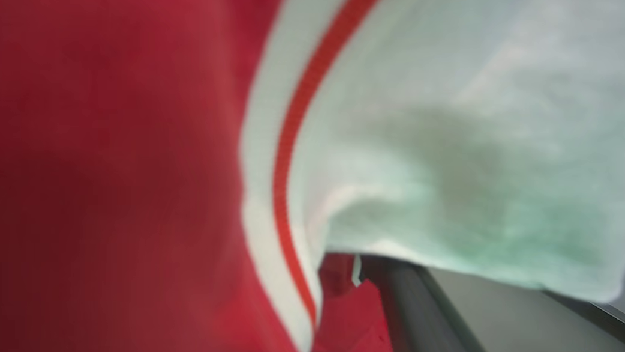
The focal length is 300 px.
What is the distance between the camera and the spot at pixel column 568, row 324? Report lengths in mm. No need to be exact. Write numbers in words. five hundred seventy-five millimetres
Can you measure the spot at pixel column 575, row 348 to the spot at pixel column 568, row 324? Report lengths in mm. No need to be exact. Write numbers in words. forty-four millimetres
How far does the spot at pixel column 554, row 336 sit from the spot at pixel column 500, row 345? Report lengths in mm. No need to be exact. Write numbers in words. one hundred sixteen millimetres
